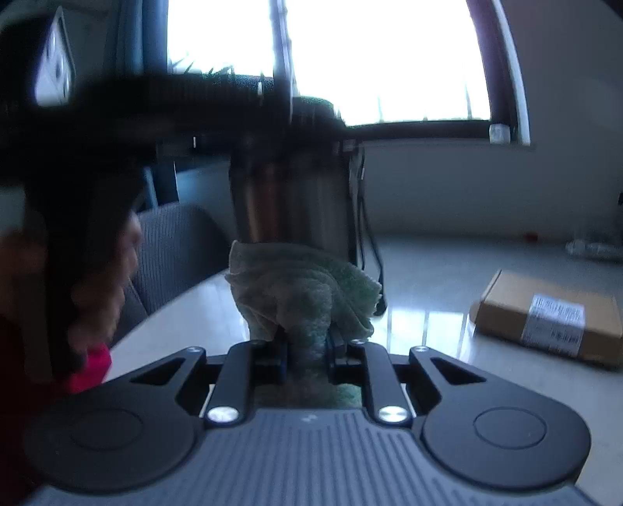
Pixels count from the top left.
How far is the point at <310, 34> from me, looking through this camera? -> 0.819 m
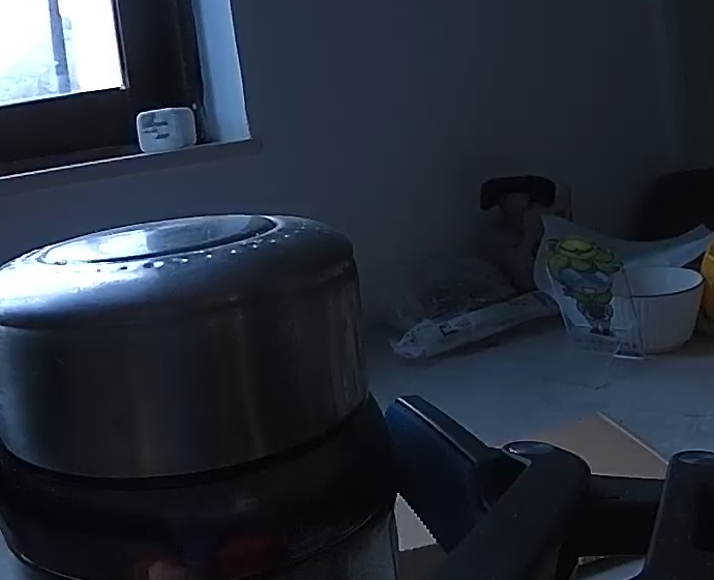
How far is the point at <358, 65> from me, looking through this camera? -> 0.860 m
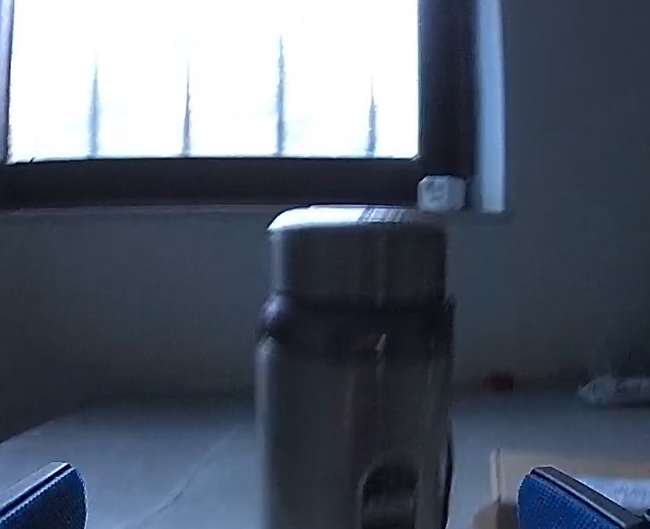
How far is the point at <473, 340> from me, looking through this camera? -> 0.911 m
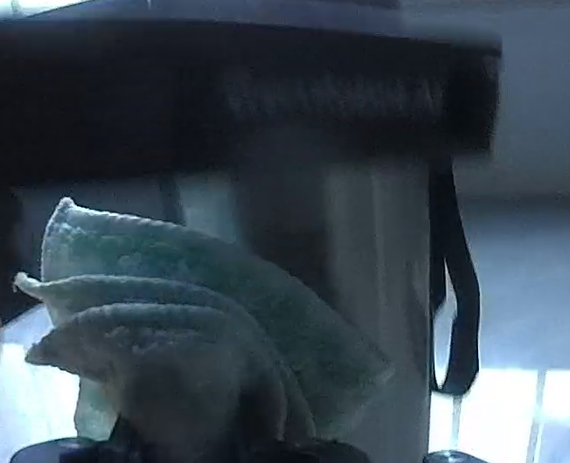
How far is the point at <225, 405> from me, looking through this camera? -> 0.101 m
